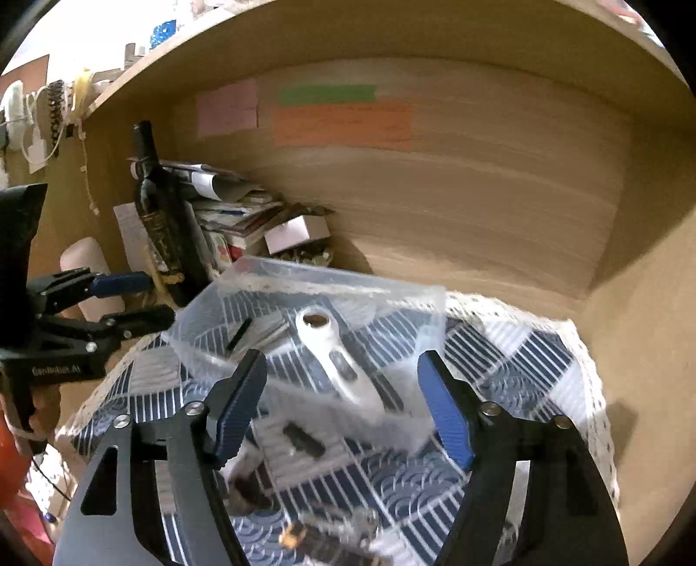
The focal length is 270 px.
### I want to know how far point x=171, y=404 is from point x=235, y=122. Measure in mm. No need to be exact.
approximately 424 mm

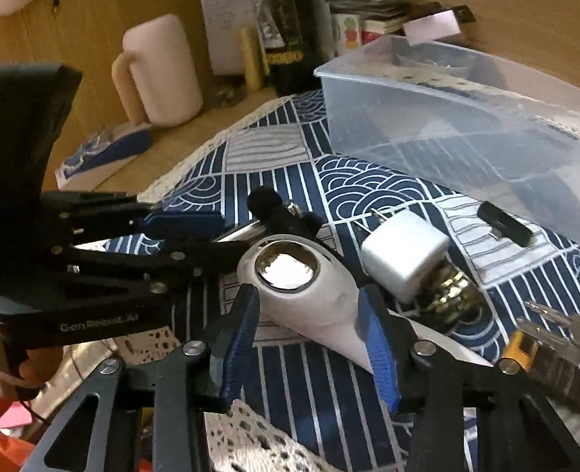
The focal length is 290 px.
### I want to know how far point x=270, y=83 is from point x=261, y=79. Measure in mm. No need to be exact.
approximately 15 mm

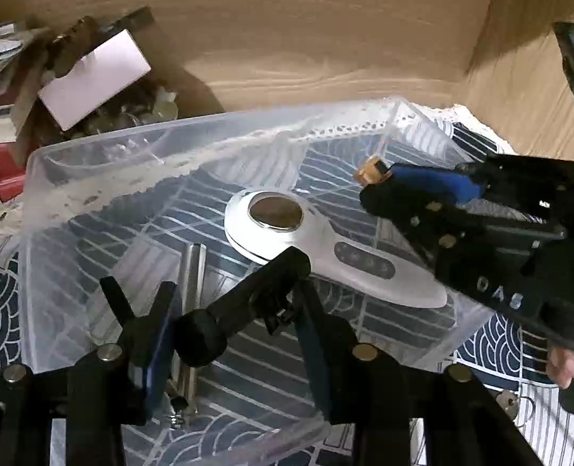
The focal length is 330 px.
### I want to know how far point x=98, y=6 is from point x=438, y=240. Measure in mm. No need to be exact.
approximately 268 mm

